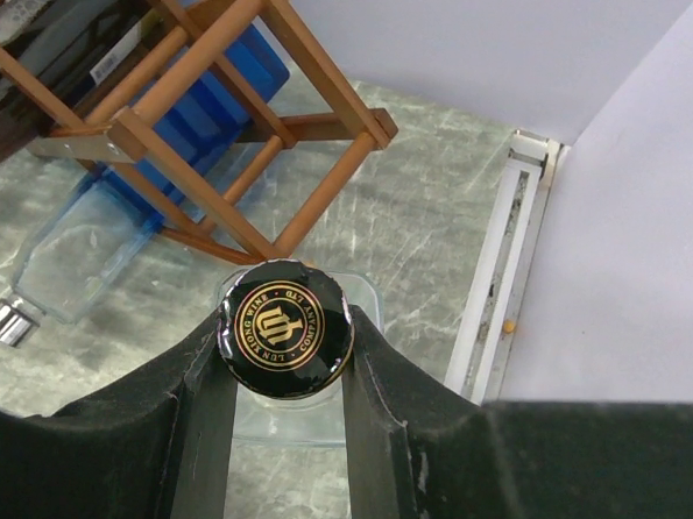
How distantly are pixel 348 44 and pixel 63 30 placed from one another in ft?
0.838

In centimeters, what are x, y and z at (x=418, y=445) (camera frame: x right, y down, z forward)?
(0.6, 1.7, 4.7)

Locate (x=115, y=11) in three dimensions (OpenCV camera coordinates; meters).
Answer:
(-0.164, -0.177, 0.344)

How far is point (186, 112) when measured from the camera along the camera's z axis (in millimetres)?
397

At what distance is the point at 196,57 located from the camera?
24.7 cm

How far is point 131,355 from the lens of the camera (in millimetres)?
420

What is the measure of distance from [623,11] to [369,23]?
0.199 m

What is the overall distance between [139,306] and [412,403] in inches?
15.98

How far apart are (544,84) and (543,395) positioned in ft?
0.887

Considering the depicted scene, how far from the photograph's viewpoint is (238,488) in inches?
15.39

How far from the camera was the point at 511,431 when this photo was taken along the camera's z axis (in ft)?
0.111

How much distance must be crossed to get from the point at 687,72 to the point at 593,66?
0.362 ft

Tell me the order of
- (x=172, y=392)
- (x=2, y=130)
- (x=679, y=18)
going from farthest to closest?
1. (x=679, y=18)
2. (x=2, y=130)
3. (x=172, y=392)

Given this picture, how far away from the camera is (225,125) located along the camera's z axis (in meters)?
0.418

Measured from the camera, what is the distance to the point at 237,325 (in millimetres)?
111

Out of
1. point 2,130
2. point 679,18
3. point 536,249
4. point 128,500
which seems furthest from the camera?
point 536,249

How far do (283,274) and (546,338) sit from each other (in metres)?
0.334

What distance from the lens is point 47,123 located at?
1.116ft

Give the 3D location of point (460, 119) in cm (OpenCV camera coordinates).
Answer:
(11.4, -14.1, 51.4)

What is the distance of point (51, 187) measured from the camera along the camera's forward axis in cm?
46.8

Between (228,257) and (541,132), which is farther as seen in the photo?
(541,132)

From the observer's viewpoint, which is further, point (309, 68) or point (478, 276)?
point (478, 276)

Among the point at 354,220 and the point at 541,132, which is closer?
the point at 354,220
